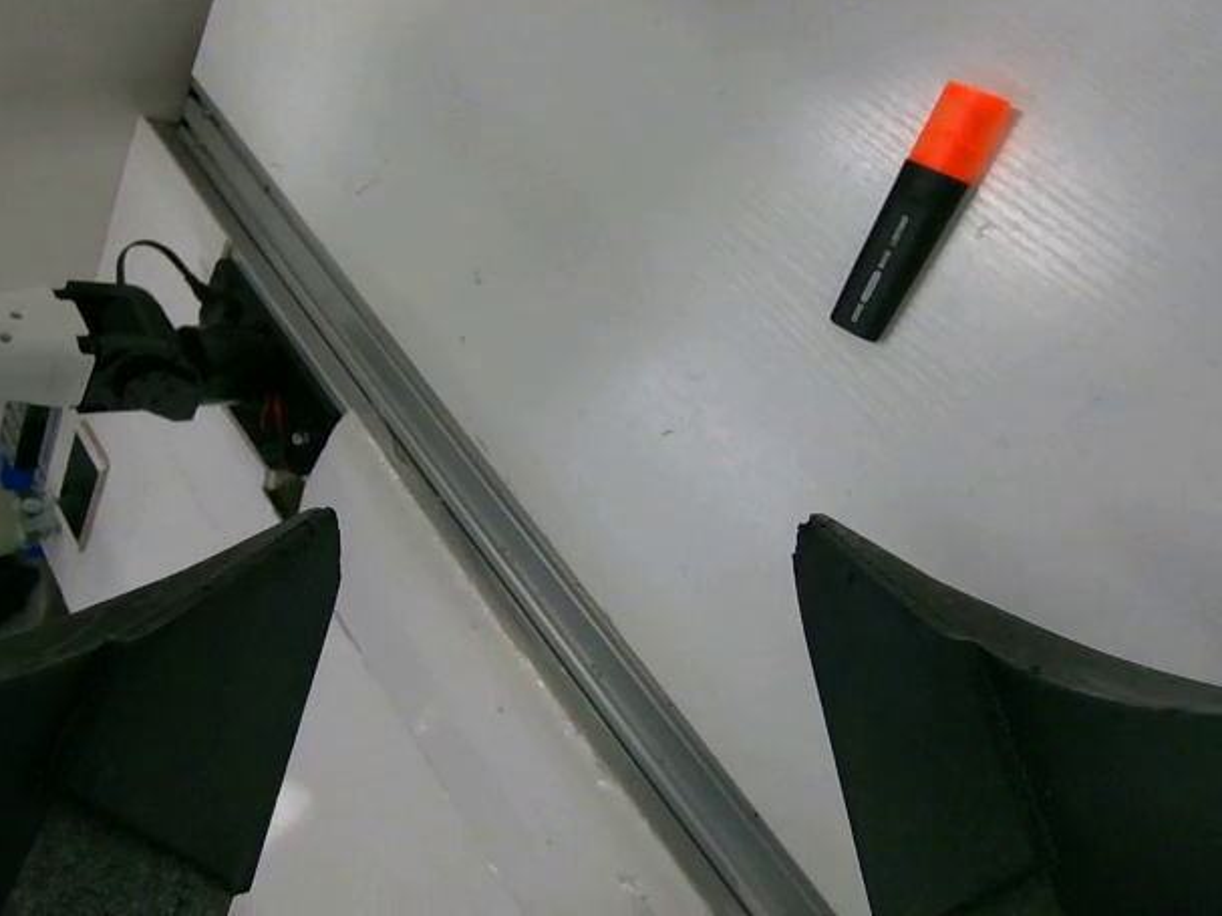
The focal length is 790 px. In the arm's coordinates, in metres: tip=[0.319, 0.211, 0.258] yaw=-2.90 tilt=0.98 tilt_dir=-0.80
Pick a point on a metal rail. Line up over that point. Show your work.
Metal rail: at (727, 850)
Going straight down, the gripper lands at: (918, 440)
Error right in the image ≈ -0.096 m
Error up in the image ≈ -0.230 m
Image right, in the arm's axes = (cos(yaw), sin(yaw)) = (cos(-2.90), sin(-2.90)) = (-0.971, -0.239)
Image up, in the arm's axes = (-sin(yaw), cos(yaw)) = (0.239, -0.971)
Move = error right * image right + error up * image up = -0.096 * (-0.971, -0.239) + (-0.230) * (0.239, -0.971) = (0.038, 0.246) m
Goal = tip + move = (0.319, 0.211) + (0.038, 0.246) = (0.357, 0.457) m
Distance to move = sqrt(0.038^2 + 0.246^2) = 0.249 m
Lined up before the move (within 0.02 m)? 0.249 >= 0.02, so no
